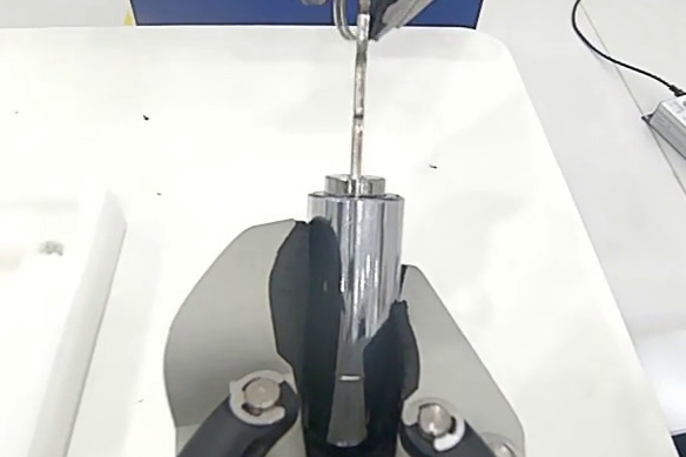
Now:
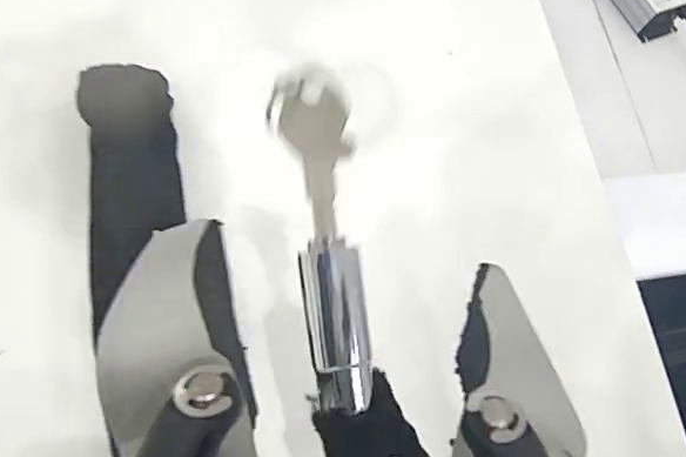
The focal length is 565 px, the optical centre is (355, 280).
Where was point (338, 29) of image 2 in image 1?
[438, 257]
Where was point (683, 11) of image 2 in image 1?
out of view
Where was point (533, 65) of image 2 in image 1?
[580, 270]
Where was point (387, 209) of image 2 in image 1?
hidden
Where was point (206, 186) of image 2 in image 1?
hidden
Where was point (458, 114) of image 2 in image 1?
[524, 311]
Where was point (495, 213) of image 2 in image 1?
[554, 382]
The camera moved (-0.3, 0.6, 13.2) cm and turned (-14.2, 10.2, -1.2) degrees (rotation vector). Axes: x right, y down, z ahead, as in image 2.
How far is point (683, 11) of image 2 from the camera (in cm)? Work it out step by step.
Same point in image 1: out of view, so can't triangulate
Depth by eye ≈ 124.6 cm
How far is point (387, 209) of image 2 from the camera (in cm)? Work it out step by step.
Same point in image 1: hidden, so can't triangulate
Depth by eye ≈ 25.6 cm
